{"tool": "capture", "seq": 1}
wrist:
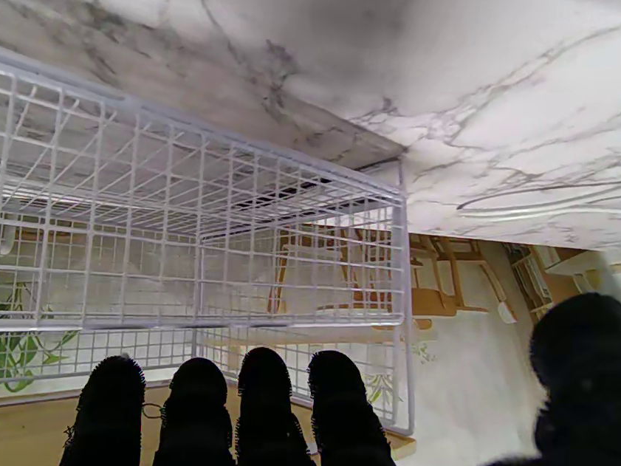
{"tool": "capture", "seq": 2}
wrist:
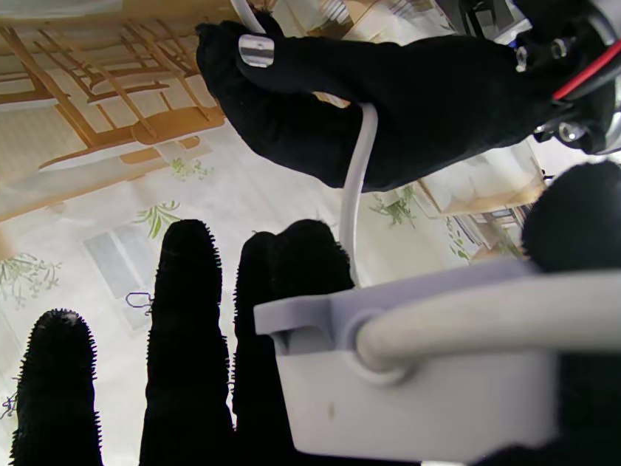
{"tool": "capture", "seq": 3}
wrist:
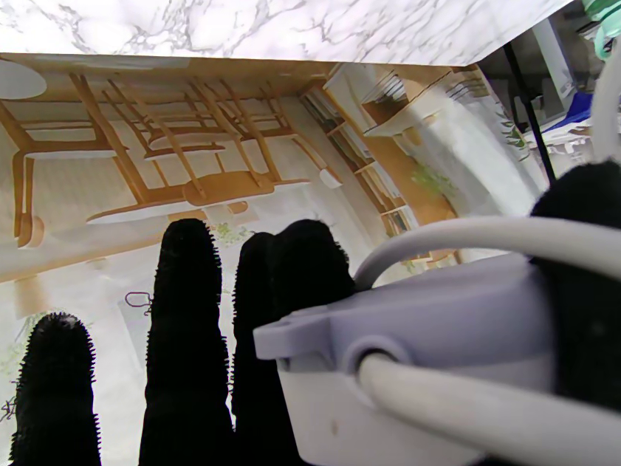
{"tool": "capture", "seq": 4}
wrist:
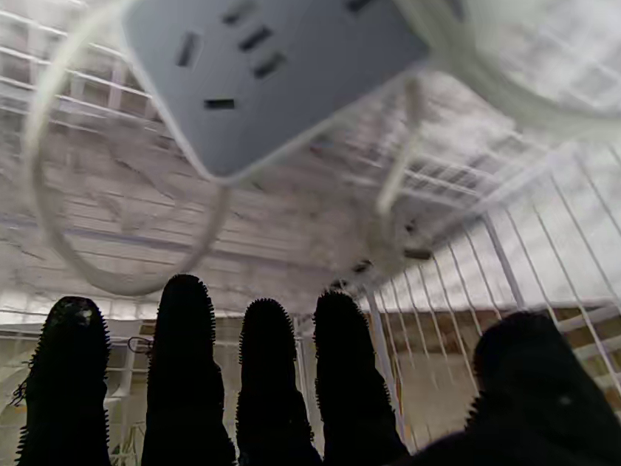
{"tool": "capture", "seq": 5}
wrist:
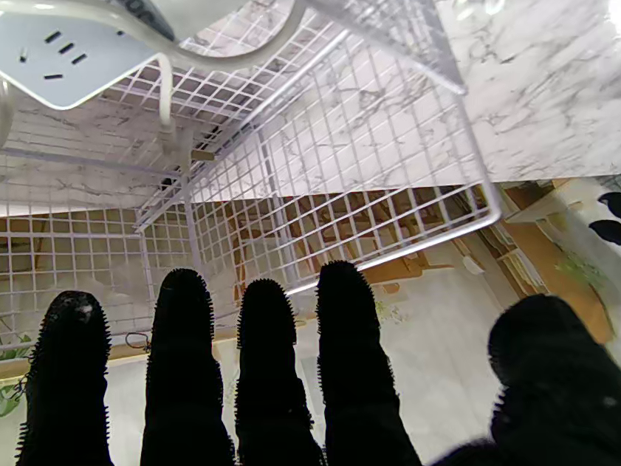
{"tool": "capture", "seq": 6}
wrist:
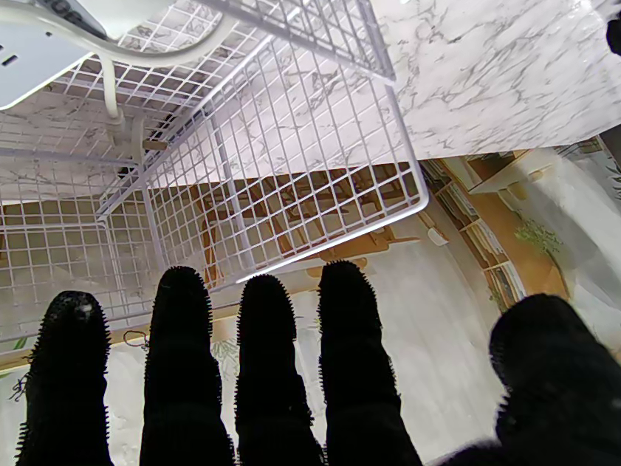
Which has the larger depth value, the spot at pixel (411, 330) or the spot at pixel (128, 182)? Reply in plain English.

That would be the spot at pixel (411, 330).

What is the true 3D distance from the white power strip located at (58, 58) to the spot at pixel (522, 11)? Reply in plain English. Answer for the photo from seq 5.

About 30.5 centimetres.

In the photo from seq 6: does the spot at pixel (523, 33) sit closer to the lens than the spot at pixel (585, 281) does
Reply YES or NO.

YES

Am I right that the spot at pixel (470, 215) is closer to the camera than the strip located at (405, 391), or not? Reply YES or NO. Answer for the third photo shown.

NO

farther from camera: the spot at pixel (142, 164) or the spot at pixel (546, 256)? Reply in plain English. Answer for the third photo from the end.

The spot at pixel (546, 256) is farther.

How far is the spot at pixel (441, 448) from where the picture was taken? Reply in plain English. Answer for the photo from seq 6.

That's 74.0 centimetres.

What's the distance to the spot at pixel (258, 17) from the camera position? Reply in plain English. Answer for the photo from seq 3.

42.9 centimetres or so.

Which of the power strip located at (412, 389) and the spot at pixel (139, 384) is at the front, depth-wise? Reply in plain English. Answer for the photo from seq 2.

The power strip located at (412, 389) is closer.

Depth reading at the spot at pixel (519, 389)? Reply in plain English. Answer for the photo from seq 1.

I'd estimate 86.6 centimetres.

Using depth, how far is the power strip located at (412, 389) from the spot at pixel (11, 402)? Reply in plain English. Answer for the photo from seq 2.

About 54.4 centimetres.

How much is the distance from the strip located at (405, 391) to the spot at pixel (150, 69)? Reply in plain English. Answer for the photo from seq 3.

Approximately 90.5 centimetres.

